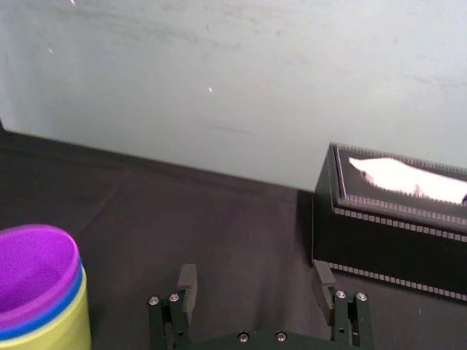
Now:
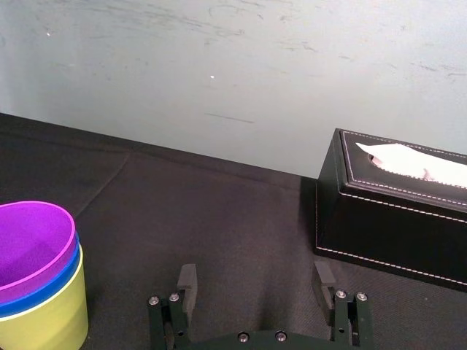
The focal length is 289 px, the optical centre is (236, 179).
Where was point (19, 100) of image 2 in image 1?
[21, 113]
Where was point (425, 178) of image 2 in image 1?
[416, 194]
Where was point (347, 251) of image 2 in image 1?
[342, 264]
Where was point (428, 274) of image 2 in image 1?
[422, 288]
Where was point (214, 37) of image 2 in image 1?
[211, 51]
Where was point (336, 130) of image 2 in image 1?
[331, 145]
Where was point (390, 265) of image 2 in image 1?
[384, 277]
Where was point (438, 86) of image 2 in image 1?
[431, 97]
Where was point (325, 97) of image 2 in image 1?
[322, 108]
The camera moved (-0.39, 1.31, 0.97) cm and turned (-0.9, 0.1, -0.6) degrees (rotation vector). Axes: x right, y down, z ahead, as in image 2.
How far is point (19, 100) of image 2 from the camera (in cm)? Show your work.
Same point in image 1: (21, 113)
Lens distortion: small
Without the rotation = (21, 113) rotated by (0.9, -0.1, 0.6) degrees = (20, 106)
Disparity in y = 106 − 100 = 6 px, too small to triangulate
Estimated depth ≈ 77.4 cm
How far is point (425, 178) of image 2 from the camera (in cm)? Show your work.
Same point in image 1: (416, 194)
Lens distortion: small
Without the rotation = (416, 194) rotated by (0.9, -0.1, 0.6) degrees = (415, 191)
Disparity in y = 191 − 178 = 13 px
Pixels from centre = 191 − 179 = 12 px
Depth = (focal length × move down − pixels from centre × move ahead) / disparity = (289 × 1.31 − 12 × 0.97) / 13 = (378.59 − 11.64) / 13 = 366.95 / 13 = 28.2 cm
